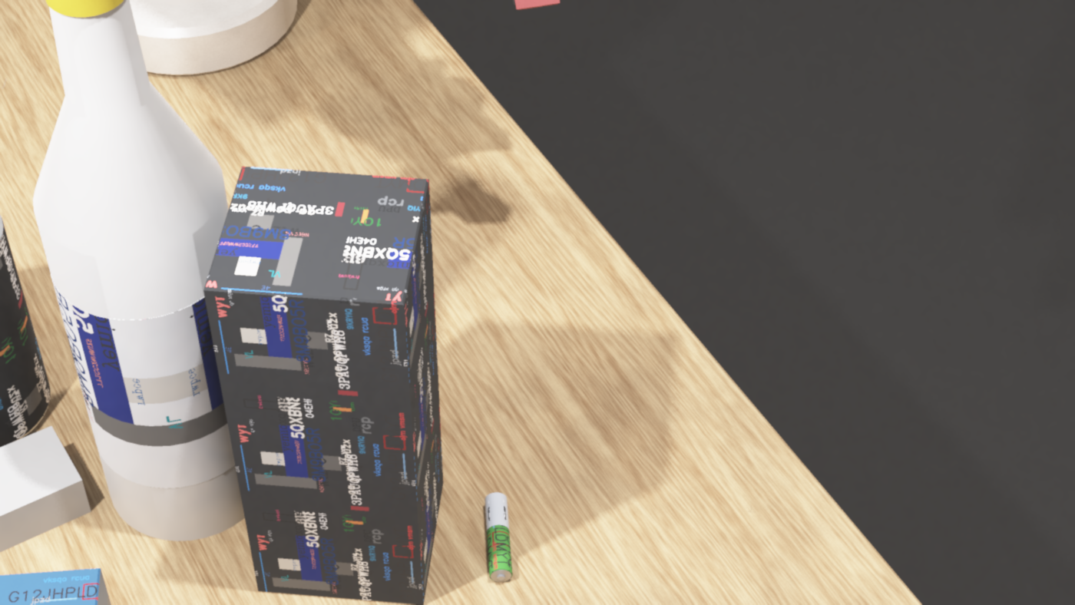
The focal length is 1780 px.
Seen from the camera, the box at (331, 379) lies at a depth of 69.7 centimetres.
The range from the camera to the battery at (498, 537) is 81.8 centimetres.
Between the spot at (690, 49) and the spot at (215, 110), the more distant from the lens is the spot at (690, 49).
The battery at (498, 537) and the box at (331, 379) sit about 15.7 centimetres from each other.
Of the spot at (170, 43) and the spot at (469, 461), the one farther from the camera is the spot at (170, 43).
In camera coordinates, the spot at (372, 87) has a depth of 105.6 centimetres.
